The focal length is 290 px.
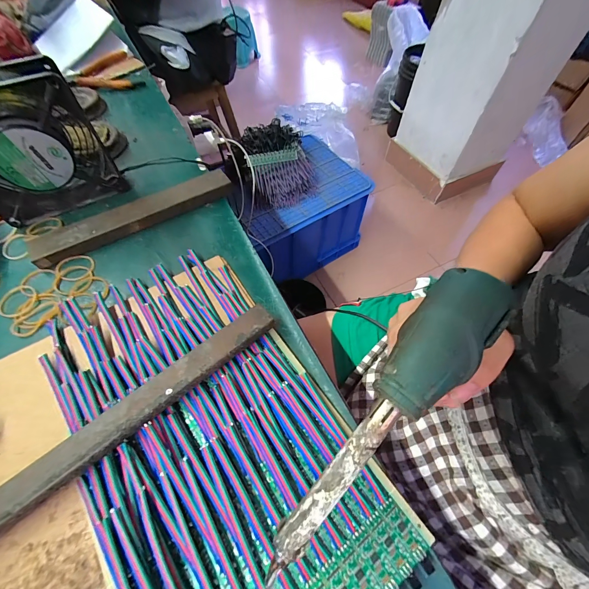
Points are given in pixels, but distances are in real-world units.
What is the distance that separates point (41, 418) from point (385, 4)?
116.17 inches

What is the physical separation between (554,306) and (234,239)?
0.27 meters

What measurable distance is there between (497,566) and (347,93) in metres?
2.22

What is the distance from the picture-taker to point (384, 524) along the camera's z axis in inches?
7.15

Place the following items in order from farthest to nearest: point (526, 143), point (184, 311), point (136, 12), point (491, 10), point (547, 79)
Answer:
point (526, 143) → point (547, 79) → point (491, 10) → point (136, 12) → point (184, 311)

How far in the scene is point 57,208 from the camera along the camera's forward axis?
12.55 inches

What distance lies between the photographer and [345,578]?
6.60 inches

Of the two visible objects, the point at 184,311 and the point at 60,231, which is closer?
the point at 184,311

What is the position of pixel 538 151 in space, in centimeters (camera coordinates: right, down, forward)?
(137.6, -80.8, 164.7)

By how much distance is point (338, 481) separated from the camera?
13.7cm

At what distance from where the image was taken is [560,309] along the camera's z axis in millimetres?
186

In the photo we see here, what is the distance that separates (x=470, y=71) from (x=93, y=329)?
1.49 m

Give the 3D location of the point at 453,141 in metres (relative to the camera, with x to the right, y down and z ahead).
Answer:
(0.682, -0.657, 1.253)

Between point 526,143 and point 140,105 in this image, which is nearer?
point 140,105

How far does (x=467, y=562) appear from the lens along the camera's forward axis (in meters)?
0.27

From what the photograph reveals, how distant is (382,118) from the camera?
1.78 metres

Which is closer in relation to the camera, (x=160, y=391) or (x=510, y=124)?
(x=160, y=391)

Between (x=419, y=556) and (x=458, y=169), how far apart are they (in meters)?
1.50

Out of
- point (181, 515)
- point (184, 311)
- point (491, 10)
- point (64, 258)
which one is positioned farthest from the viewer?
point (491, 10)

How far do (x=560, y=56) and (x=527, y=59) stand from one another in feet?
0.71

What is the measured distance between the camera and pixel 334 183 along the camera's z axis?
40.21 inches

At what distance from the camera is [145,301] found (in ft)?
0.85

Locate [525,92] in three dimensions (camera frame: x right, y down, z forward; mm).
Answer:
(914, -796, 1154)
